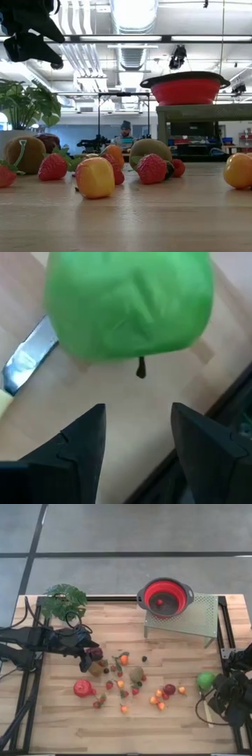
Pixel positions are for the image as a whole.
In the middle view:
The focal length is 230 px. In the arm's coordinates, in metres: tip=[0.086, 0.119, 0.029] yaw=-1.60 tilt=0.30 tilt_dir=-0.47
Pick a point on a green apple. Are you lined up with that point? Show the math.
Green apple: pixel (128, 304)
Where the gripper would land: (129, 398)
Error right in the image: about -0.011 m
Error up in the image: about 0.047 m
Image right, in the arm's axes = (cos(yaw), sin(yaw)) = (cos(-1.60), sin(-1.60)) = (-0.029, -1.000)
Image up, in the arm's axes = (-sin(yaw), cos(yaw)) = (1.000, -0.029)
Move = error right * image right + error up * image up = -0.011 * (-0.029, -1.000) + 0.047 * (1.000, -0.029) = (0.047, 0.010) m
New position = tip + move = (0.086, 0.119) + (0.047, 0.010) = (0.133, 0.129) m
Distance to move = sqrt(0.047^2 + 0.010^2) = 0.048 m
Lined up (within 0.02 m)? 0.048 >= 0.02, so no
